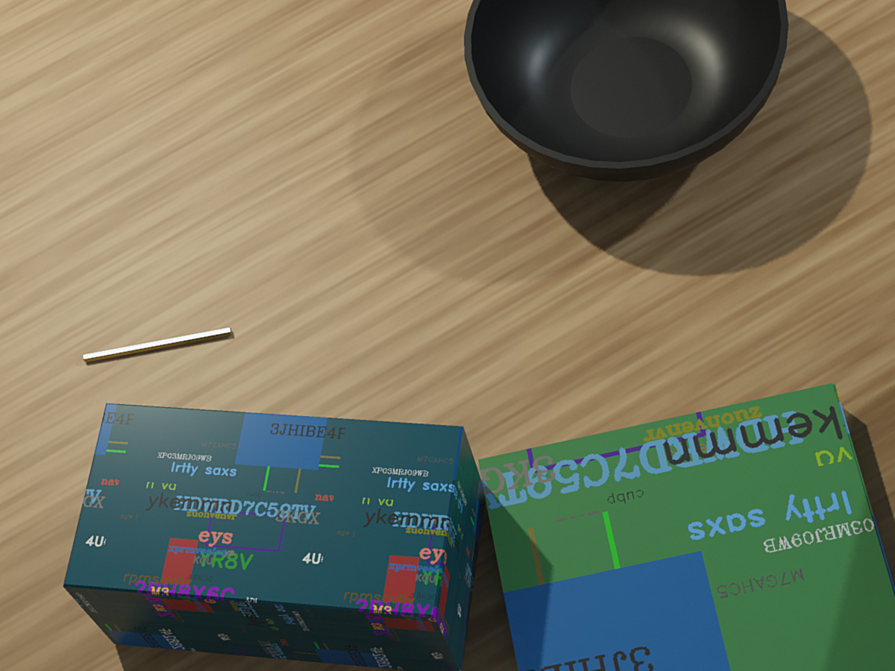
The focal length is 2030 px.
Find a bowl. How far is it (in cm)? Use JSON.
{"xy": [623, 78], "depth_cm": 87.0}
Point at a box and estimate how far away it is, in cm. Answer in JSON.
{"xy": [280, 537], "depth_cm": 72.7}
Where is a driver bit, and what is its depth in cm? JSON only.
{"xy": [157, 344], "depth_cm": 84.4}
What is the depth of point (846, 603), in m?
0.73
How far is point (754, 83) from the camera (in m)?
0.84
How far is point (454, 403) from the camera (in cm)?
81.4
